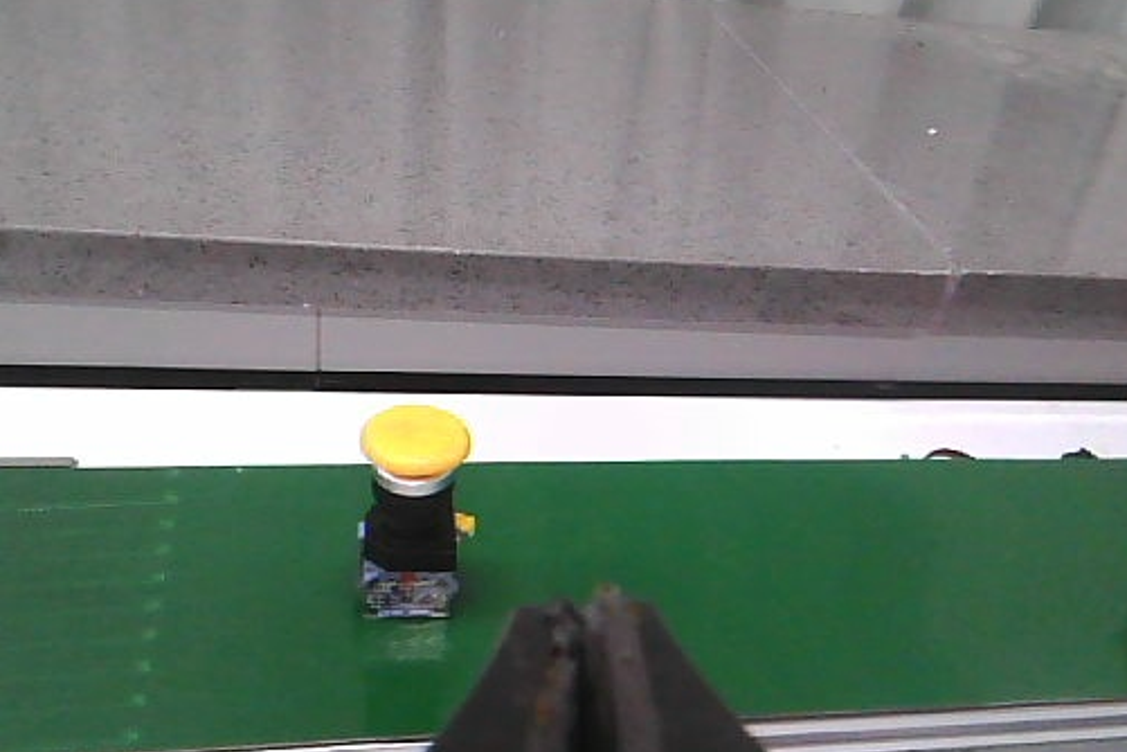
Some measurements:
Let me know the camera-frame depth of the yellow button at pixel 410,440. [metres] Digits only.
0.382
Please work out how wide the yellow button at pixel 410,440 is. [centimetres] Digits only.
3.8
